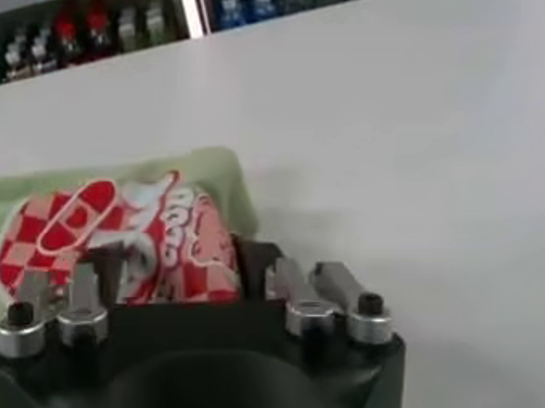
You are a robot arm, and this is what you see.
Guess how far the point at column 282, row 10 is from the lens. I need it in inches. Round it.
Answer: 49
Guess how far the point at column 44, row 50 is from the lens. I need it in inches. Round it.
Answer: 46
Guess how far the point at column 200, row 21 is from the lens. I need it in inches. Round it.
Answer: 44
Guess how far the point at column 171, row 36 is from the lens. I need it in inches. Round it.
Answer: 48
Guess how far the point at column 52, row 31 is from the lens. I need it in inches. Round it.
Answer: 49
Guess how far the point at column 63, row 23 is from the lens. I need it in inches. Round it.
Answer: 46
